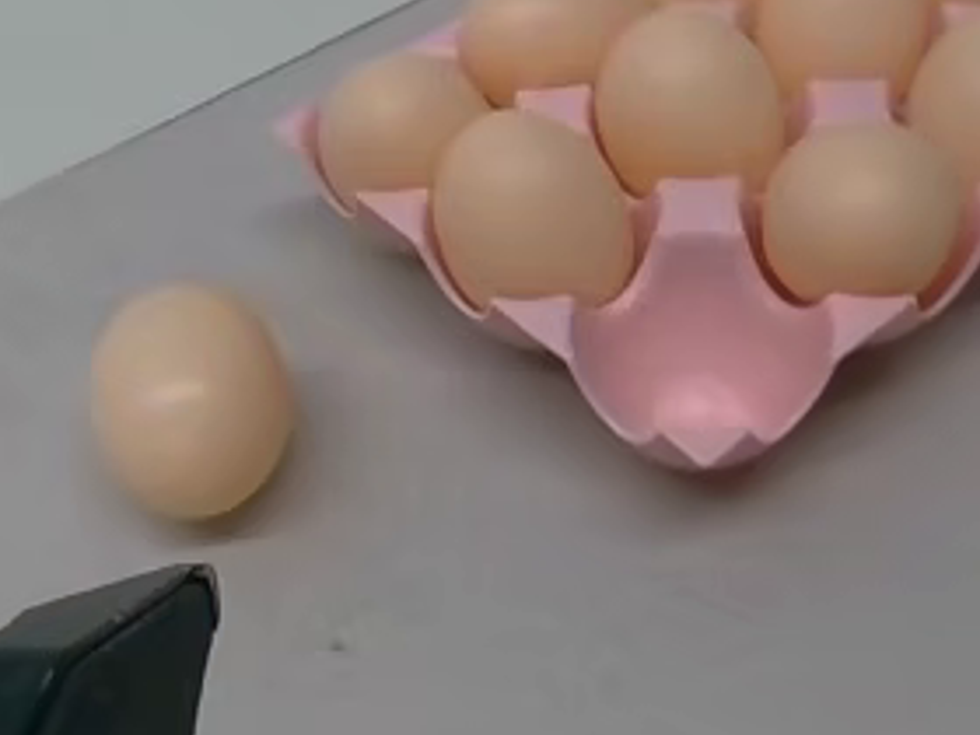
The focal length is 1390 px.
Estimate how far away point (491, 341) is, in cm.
29.0
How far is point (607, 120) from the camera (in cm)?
28.3
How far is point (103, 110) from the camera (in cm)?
34.4
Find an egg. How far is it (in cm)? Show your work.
Position in the image: (194, 407)
Edges: (192, 288), (192, 519)
Size in pixels = 519 - 288 = 231 px
Physical size ~ 4.2 cm
Distance = focal length * physical size / size in pixels = 1390 * 4.2 / 231 = 25.3 cm
